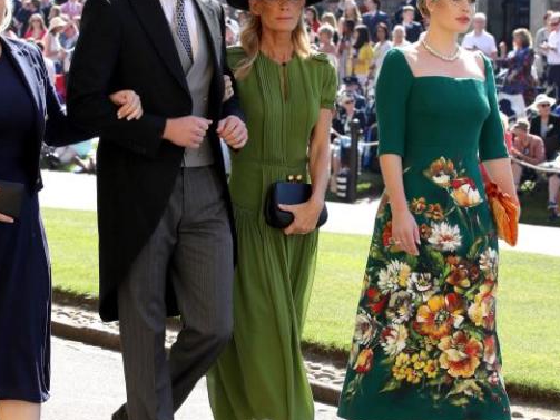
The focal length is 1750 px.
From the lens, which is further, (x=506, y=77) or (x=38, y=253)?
(x=506, y=77)

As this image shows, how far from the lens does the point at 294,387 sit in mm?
6484

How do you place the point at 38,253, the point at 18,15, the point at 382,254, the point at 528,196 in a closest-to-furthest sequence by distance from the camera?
the point at 38,253, the point at 382,254, the point at 528,196, the point at 18,15

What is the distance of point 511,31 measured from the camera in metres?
33.2

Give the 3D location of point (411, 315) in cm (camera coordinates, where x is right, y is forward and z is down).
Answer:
(51, 685, 41)

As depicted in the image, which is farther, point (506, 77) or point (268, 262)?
point (506, 77)

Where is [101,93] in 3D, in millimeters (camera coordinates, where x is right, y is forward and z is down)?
(-624, 6105, -410)

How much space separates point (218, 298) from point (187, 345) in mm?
224

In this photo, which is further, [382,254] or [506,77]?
[506,77]

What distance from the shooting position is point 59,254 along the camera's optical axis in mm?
13371

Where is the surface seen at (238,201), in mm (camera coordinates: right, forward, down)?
(-156, 6632, -34)

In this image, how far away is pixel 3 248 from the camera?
5768 millimetres

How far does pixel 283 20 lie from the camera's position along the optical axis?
6.63 m

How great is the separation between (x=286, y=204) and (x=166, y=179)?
1.89 feet

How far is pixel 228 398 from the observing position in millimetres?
6607

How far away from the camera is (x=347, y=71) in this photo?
24592 mm

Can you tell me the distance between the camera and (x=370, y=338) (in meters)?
6.92

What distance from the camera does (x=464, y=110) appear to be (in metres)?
6.87

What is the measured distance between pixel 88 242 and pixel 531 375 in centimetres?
640

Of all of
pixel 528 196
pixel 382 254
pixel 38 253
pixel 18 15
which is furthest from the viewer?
pixel 18 15

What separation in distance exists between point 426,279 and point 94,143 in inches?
674

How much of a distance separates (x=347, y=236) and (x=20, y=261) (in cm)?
1006

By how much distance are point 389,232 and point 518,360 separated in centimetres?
239
